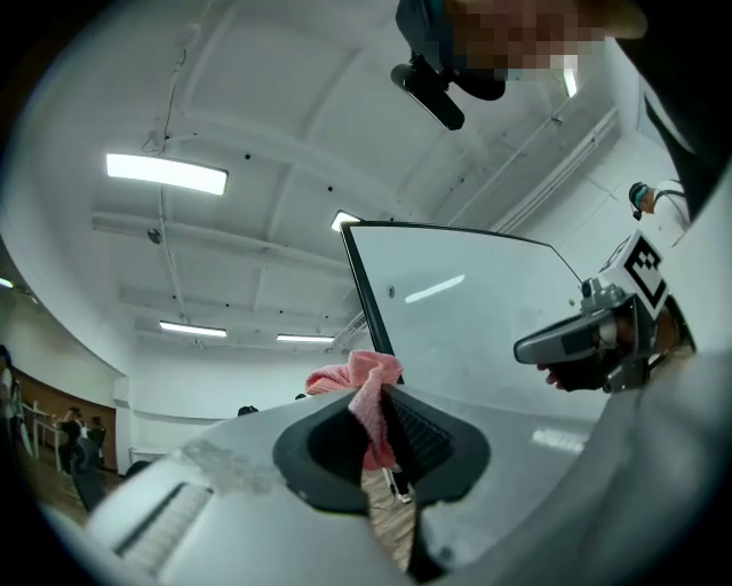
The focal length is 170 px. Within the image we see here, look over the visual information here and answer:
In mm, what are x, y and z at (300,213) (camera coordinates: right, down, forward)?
(-950, -1114, 2105)

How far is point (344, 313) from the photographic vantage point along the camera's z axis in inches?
147.89

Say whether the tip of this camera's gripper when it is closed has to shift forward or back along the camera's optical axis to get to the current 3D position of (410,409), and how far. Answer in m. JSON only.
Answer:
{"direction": "back", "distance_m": 0.031}

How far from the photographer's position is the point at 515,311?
320mm

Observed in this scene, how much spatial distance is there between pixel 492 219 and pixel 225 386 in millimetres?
5725

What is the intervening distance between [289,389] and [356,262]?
378.3 centimetres

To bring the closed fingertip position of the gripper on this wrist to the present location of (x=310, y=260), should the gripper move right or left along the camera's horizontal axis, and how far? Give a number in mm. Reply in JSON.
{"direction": "left", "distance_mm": 963}

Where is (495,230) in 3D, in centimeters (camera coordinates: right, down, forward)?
(173.2, -90.7, 200.5)

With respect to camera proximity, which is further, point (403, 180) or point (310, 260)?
point (310, 260)

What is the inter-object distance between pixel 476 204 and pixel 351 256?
3037mm

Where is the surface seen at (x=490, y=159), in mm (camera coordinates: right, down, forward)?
(1933, -2213, 2027)

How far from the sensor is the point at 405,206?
98.95 inches

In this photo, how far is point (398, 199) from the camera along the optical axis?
236.9 centimetres

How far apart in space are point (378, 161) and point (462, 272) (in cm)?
228.9

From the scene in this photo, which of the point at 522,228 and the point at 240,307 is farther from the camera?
the point at 240,307

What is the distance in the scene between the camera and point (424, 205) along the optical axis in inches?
101.77

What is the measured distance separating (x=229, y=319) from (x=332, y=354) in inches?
91.28

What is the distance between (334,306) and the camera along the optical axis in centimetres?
352.4

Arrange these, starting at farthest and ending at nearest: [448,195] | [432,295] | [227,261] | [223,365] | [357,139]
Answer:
[223,365] → [448,195] → [227,261] → [357,139] → [432,295]

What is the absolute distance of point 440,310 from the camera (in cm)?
28.0

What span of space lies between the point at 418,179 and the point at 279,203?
1949mm

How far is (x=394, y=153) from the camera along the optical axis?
1.858 m

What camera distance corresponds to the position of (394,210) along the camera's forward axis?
2485mm

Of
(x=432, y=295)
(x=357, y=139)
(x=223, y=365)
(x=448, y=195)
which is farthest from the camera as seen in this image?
(x=223, y=365)

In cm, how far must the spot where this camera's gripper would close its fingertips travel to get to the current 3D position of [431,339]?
15.8

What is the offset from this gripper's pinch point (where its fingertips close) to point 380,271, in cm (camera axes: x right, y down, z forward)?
(0.9, -9.6, 19.6)

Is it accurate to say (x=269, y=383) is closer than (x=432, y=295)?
No
